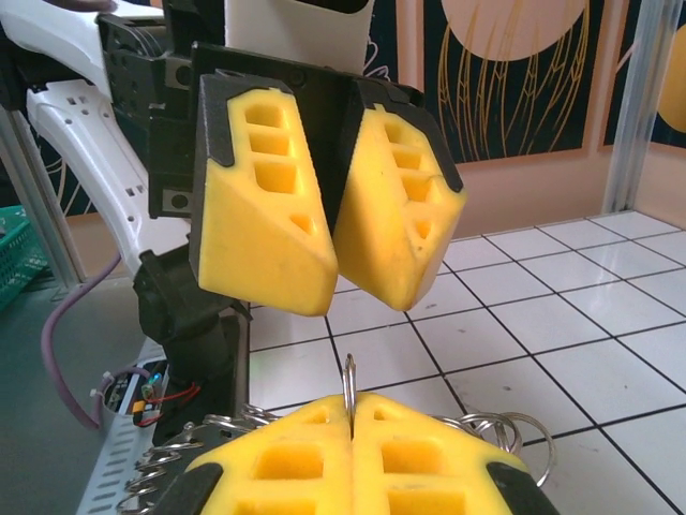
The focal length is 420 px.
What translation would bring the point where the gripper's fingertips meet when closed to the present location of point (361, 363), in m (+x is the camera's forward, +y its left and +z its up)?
(0.371, -0.019, -0.076)

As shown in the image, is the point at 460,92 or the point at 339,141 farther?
the point at 460,92

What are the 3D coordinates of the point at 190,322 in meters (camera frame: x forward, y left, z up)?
(0.383, 0.138, -0.055)

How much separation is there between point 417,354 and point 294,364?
5.40 inches

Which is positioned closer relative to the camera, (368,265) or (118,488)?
(368,265)

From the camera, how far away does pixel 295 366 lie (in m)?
0.47

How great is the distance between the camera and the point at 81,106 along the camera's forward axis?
39.3 cm

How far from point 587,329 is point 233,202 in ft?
1.64

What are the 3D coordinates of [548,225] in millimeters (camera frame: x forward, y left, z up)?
(745, -364, 64)

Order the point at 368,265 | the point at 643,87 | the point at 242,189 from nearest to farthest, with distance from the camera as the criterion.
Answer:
1. the point at 242,189
2. the point at 368,265
3. the point at 643,87

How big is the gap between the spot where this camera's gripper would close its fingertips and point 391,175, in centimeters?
6.2

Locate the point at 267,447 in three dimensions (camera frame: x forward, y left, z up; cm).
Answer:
(7.0, 1.2, -3.1)

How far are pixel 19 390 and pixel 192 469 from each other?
545 millimetres

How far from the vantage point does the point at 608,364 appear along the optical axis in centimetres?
42.6

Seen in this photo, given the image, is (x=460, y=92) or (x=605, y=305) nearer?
(x=605, y=305)

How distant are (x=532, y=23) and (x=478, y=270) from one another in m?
0.42

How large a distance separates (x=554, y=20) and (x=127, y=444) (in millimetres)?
835

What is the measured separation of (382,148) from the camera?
0.12m

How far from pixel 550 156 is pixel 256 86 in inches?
30.98

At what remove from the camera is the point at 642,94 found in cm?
73.6

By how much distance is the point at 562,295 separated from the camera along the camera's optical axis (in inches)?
21.43

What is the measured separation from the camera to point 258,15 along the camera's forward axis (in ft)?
0.43

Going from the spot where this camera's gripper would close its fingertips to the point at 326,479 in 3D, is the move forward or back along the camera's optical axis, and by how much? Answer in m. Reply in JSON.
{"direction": "back", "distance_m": 0.033}

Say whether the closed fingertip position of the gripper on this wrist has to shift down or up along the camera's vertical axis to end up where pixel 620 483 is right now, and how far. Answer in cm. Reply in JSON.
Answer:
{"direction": "down", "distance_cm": 13.1}

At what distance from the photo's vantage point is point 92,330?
56.8 centimetres

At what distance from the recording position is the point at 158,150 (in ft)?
0.47

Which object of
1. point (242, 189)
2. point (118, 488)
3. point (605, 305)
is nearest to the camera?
point (242, 189)
